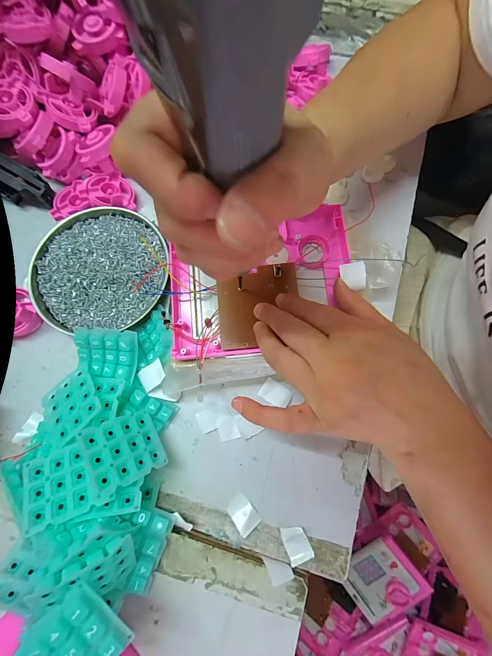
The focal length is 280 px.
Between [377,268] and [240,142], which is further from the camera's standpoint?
[377,268]

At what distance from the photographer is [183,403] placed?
0.269m

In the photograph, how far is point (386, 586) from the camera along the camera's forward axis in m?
0.614

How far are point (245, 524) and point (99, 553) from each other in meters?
0.114

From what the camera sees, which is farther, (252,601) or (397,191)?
(397,191)

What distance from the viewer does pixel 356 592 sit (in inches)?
25.04

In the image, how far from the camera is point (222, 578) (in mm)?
226

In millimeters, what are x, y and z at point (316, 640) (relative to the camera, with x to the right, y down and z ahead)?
(165, 726, 649)

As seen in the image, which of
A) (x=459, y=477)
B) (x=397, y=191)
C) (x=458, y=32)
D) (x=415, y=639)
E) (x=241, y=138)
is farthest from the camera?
(x=415, y=639)

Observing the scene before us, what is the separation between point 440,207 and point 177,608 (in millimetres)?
1098

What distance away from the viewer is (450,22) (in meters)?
0.207

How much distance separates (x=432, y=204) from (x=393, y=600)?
3.406 feet

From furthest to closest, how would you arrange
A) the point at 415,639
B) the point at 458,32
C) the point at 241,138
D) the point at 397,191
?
the point at 415,639 > the point at 397,191 > the point at 458,32 > the point at 241,138

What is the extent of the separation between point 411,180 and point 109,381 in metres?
0.384

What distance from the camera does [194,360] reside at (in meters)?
0.242

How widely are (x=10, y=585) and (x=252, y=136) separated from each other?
1.046 ft

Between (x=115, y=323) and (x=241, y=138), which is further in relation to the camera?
(x=115, y=323)

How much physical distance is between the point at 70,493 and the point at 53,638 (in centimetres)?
7.5

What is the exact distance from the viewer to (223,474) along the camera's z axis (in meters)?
0.253

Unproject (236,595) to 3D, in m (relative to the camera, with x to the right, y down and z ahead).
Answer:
(-0.007, 0.213, 0.223)

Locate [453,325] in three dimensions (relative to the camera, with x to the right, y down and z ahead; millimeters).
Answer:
(221, -3, 298)

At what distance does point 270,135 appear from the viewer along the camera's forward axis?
0.322 ft

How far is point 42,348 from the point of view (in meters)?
0.282
